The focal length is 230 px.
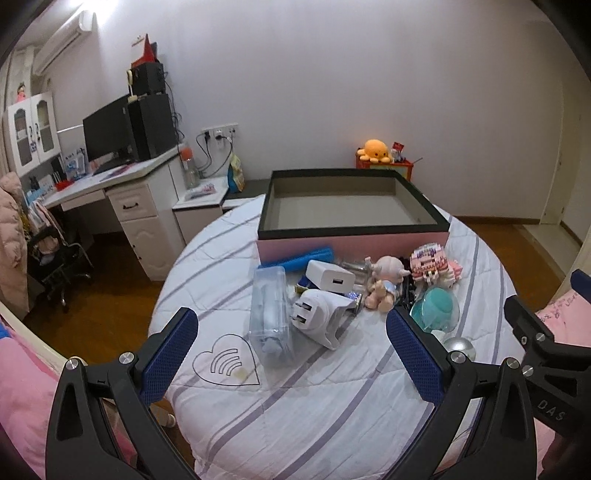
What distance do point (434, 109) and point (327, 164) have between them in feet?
2.931

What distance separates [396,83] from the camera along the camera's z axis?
3.454ft

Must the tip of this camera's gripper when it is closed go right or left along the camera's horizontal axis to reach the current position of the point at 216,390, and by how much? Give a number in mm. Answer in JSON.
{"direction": "left", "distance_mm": 69}

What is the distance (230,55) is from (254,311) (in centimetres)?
144.6

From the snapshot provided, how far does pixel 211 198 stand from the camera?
1.196 metres

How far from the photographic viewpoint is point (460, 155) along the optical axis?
1.283 meters

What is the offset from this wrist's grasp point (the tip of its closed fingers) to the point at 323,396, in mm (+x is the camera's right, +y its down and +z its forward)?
(30, 101, 37)

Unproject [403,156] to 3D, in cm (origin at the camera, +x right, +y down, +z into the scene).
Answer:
(77.7, -59.7, 134.3)

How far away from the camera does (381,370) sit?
0.592ft

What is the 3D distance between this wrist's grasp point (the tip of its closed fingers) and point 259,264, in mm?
193

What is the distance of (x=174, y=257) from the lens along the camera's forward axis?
47.06 inches

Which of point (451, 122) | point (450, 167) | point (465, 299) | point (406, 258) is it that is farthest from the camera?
point (450, 167)

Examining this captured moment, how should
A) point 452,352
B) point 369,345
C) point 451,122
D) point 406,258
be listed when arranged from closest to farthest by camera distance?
point 452,352
point 369,345
point 406,258
point 451,122

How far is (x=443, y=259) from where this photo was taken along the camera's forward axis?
23.8 centimetres

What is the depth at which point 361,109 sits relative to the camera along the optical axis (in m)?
1.185

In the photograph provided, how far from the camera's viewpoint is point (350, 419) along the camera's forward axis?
0.146 meters

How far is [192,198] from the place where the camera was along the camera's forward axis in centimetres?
121.6

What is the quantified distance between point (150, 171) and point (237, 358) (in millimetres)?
1119

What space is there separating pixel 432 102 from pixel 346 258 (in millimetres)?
1527

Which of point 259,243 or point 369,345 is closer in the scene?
point 369,345

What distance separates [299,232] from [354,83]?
129.4 centimetres

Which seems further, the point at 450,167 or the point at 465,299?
the point at 450,167

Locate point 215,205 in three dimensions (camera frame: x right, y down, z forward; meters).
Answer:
(-0.398, -0.198, 1.157)

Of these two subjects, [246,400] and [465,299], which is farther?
[465,299]

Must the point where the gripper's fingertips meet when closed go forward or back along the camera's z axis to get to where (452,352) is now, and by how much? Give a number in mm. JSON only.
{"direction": "back", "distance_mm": 68}

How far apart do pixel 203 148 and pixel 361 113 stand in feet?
3.394

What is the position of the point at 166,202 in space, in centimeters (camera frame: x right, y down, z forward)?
(-67.7, -22.4, 110.1)
